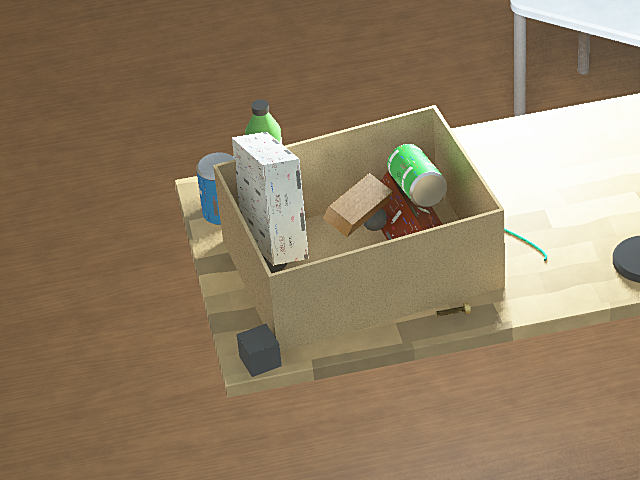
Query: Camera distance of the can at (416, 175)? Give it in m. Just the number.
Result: 3.3
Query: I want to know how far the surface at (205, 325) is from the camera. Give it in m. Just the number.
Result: 4.5
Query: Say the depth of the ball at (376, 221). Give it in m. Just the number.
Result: 3.3
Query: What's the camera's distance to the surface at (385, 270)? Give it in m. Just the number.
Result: 3.2
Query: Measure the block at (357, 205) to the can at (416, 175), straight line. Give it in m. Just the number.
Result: 0.1
